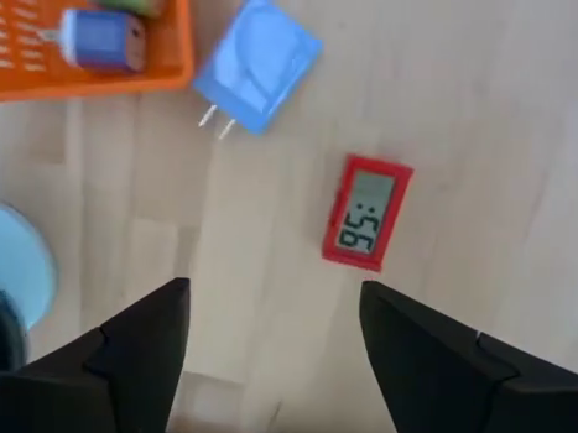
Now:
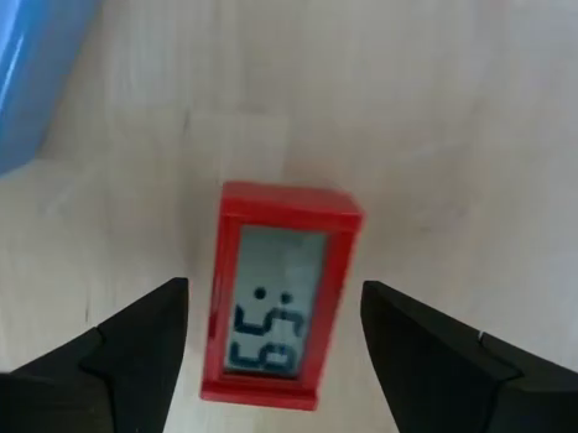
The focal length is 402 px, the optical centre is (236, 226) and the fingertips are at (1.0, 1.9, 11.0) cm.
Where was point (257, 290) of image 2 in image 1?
[359, 204]
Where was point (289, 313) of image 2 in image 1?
[372, 218]
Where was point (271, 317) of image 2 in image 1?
[363, 219]
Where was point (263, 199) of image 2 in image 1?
[367, 159]
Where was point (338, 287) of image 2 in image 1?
[397, 207]
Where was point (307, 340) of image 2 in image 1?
[379, 234]
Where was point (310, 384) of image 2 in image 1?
[378, 258]
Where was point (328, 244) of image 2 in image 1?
[395, 183]
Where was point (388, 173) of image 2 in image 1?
[427, 155]
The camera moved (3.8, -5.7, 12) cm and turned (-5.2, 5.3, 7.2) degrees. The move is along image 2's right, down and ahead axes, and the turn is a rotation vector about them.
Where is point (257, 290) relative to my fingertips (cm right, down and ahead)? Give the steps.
In image 1: (359, 204)
Lens distortion: small
With the camera's turn undone = (359, 204) rotated by (5.2, -5.3, -7.2) degrees = (315, 155)
Parallax in y = 155 - 290 = -135 px
Pixels from centre = 155 - 226 = -71 px
Depth = (focal length · move down - pixels from centre · move ahead) / parallax = (402 · (-5.7) - (-71) · 12) / (-135) = (-2291.4 - (-852)) / (-135) = -1439.4 / (-135) = 10.7 cm
Right of the camera = (x - centre x) · depth / focal length = (257 - 236) · 10.7 / 402 = 0.6 cm
Down from the camera = (y - centre y) · depth / focal length = (290 - 226) · 10.7 / 402 = 1.7 cm
Offset = (right, down, depth) - fingertips = (0.6, 1.7, 10.7) - (1.0, 1.9, 11.0) = (-0.4, -0.2, -0.3) cm
Is that point where the fingertips would close? yes
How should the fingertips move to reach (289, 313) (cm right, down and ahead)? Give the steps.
In image 1: (372, 218)
Lens distortion: small
With the camera's turn undone = (372, 218) rotated by (5.2, -5.3, -7.2) degrees = (328, 168)
Parallax in y = 168 - 313 = -145 px
Pixels from centre = 168 - 226 = -58 px
Depth = (focal length · move down - pixels from centre · move ahead) / parallax = (402 · (-5.7) - (-58) · 12) / (-145) = (-2291.4 - (-696)) / (-145) = -1595.4 / (-145) = 11.0 cm
Right of the camera = (x - centre x) · depth / focal length = (289 - 236) · 11.0 / 402 = 1.5 cm
Down from the camera = (y - centre y) · depth / focal length = (313 - 226) · 11.0 / 402 = 2.4 cm
Offset = (right, down, depth) - fingertips = (1.5, 2.4, 11.0) - (1.0, 1.9, 11.0) = (0.5, 0.5, 0.0) cm
Is that point where the fingertips would close? yes
